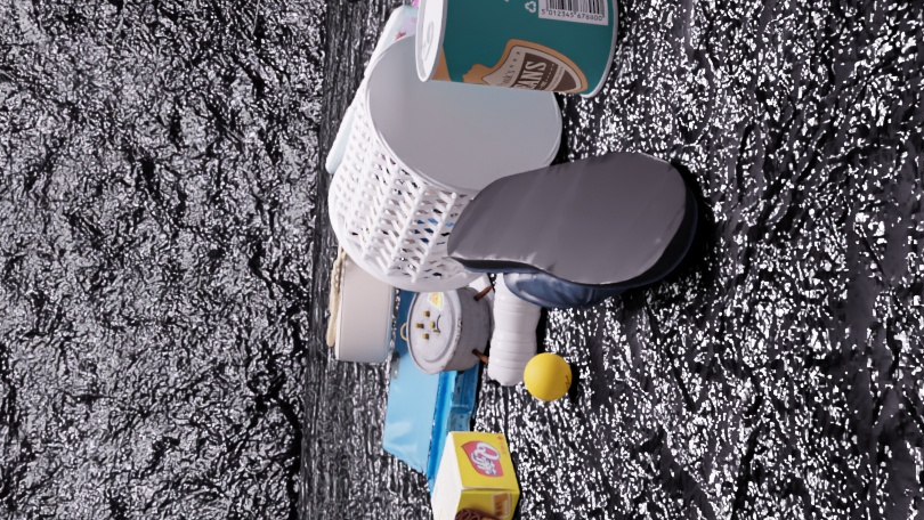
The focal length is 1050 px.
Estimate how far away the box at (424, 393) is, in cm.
124.6
